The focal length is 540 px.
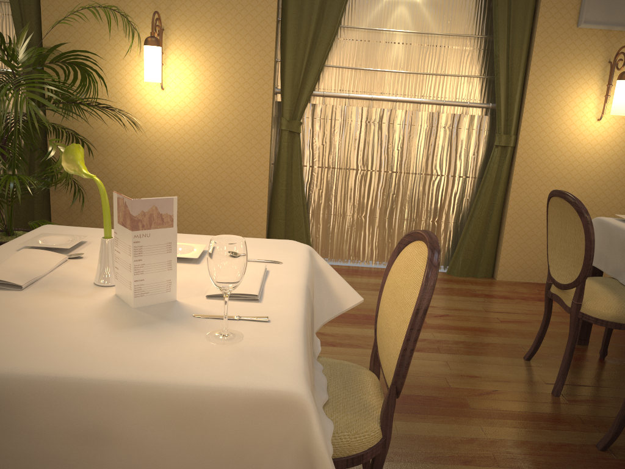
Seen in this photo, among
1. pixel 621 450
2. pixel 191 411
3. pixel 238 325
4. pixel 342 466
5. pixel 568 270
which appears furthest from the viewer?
pixel 568 270

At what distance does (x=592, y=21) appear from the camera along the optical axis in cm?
381

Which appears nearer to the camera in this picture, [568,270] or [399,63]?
[568,270]

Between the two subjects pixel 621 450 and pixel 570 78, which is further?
pixel 570 78

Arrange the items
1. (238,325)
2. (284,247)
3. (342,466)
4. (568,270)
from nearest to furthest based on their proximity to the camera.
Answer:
(238,325), (342,466), (284,247), (568,270)

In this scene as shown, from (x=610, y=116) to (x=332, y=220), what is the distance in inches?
86.4

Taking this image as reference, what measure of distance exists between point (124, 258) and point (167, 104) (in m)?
2.85

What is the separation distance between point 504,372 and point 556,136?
6.79ft

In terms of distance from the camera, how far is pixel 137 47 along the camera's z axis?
3.86 meters

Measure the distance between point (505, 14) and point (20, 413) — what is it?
153 inches

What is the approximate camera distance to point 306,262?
184cm

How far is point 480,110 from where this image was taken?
13.8 feet

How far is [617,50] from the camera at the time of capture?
3775 mm

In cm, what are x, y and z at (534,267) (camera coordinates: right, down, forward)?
(175, 26, 426)

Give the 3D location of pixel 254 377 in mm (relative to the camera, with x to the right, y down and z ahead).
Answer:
(-113, 278, 1051)

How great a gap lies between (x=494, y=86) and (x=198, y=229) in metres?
2.53

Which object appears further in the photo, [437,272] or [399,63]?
[399,63]

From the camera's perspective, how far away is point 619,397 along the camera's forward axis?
2.60 m

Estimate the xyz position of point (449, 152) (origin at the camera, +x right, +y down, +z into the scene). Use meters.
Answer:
(1.07, -0.64, 4.23)

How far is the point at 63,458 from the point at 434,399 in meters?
1.79

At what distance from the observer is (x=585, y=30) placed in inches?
151

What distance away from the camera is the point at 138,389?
101cm

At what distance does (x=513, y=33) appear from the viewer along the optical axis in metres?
3.86
